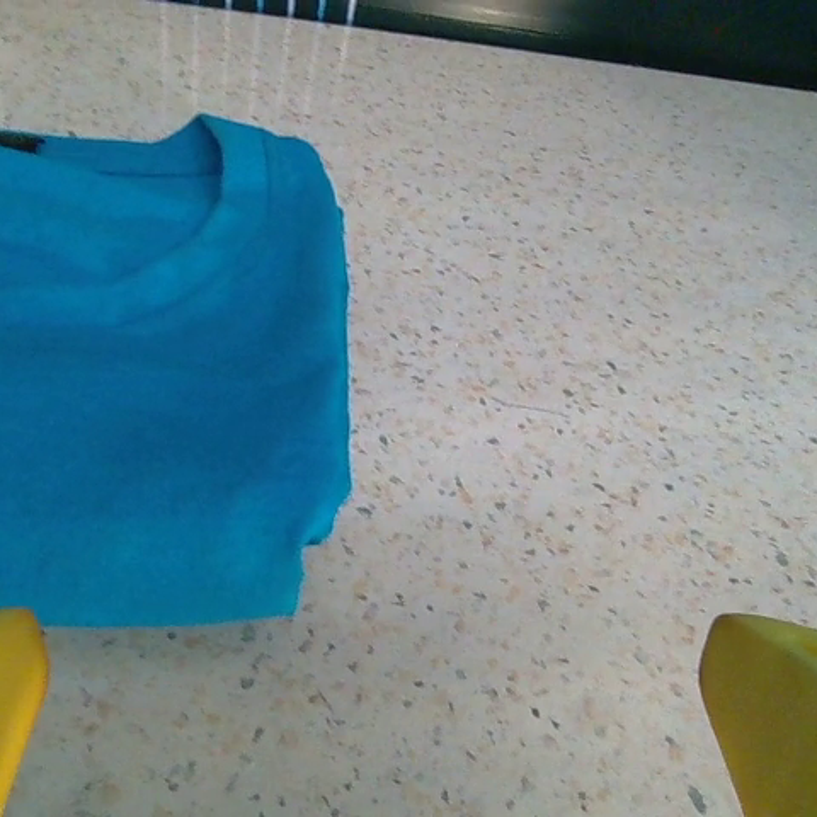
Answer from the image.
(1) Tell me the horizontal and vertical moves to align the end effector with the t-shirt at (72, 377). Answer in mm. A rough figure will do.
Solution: left: 69, then up: 10
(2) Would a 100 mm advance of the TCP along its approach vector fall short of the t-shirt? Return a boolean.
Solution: False
